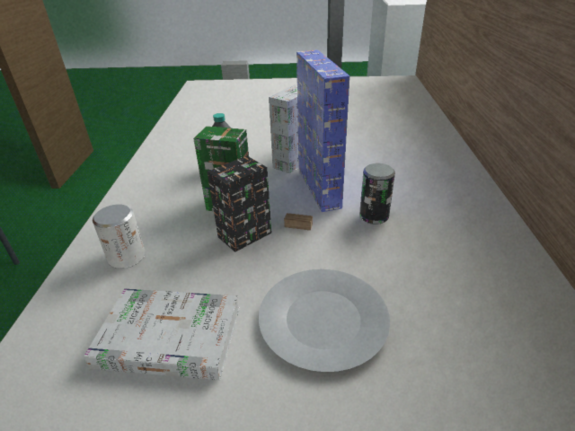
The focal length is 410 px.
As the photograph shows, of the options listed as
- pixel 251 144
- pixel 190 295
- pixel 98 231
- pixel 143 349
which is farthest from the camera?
pixel 251 144

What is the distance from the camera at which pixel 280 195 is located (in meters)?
1.02

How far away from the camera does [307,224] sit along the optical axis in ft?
2.92

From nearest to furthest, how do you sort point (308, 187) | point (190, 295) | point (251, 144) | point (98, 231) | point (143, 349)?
point (143, 349)
point (190, 295)
point (98, 231)
point (308, 187)
point (251, 144)

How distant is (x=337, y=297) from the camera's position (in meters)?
0.73

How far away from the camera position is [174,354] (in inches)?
24.19

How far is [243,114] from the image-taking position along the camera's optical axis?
1.46 metres

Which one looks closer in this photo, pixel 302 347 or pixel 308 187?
pixel 302 347

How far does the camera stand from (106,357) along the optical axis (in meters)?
0.61

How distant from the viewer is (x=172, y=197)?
102.4 centimetres

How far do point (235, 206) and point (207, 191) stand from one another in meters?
0.17

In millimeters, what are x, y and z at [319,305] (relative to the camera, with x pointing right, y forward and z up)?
(56, 717, -158)

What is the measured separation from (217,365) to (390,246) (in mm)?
429

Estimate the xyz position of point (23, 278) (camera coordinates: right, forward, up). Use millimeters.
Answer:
(-1324, 2063, -318)

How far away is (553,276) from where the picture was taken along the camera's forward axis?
76.3 centimetres

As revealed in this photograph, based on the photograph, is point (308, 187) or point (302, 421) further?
point (308, 187)

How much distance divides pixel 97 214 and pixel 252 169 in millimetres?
308

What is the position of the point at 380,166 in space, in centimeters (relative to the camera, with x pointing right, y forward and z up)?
(19.7, 87.2, 10.4)

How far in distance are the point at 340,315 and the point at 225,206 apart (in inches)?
11.62

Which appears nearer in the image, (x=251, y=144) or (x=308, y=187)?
(x=308, y=187)

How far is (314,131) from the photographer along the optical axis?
2.964 ft

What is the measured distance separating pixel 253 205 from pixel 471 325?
44.6 cm

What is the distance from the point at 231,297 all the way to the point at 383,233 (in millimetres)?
364
